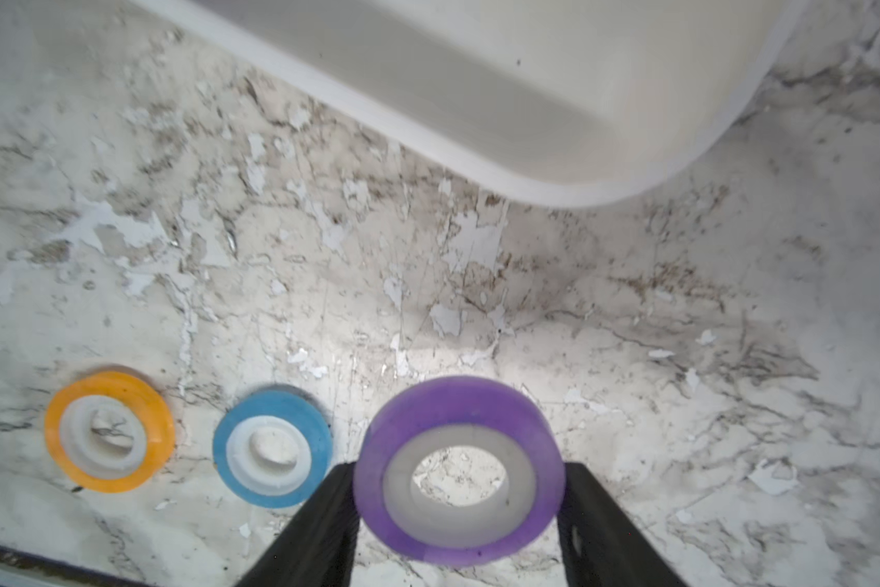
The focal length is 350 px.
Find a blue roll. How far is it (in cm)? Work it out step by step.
Position in the image: (273, 403)
Edges: (233, 492), (315, 405)
Span in the image = √((315 − 233)² + (492 − 405)²) = 120 px
Physical span ≈ 5.6 cm
Distance = focal length × physical span / span in the image = 350 × 5.6 / 120 = 16.3 cm
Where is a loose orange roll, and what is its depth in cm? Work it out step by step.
Position in the image: (57, 431)
Edges: (63, 471), (154, 389)
Span in the image = √((154 − 63)² + (471 − 389)²) = 122 px
Physical span ≈ 5.6 cm
Distance = focal length × physical span / span in the image = 350 × 5.6 / 122 = 16.1 cm
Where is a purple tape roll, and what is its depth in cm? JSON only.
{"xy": [456, 404], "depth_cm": 7.8}
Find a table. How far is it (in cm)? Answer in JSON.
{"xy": [649, 357], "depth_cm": 16.5}
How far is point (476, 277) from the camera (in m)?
0.158
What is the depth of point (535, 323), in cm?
16.2
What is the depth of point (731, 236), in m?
0.153
